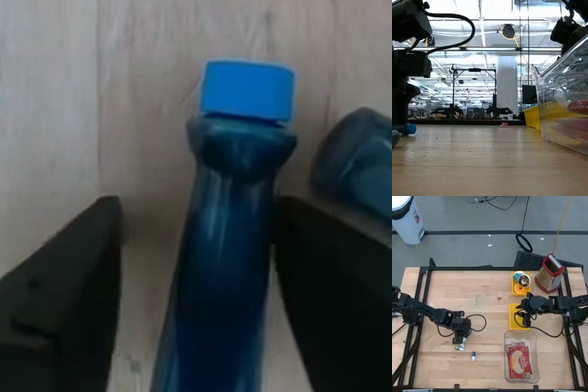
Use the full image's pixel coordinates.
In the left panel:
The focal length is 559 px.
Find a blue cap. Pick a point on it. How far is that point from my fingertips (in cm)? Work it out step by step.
Where the fingertips would meet: pixel (195, 216), depth ≈ 11.0 cm
Blue cap: pixel (248, 92), depth ≈ 8.6 cm
Ahead = object depth − fingertip depth = 8.6 − 11.0 = -2.4 cm
Right of the fingertips ≈ 0.6 cm
Down from the fingertips ≈ -2.3 cm
Distance = √(ahead² + right² + down²) = √((-2.4)² + 0.6² + (-2.3)²) = 3.4 cm
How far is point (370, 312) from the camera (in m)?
0.069
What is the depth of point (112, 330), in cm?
9.1
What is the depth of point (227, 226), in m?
0.086
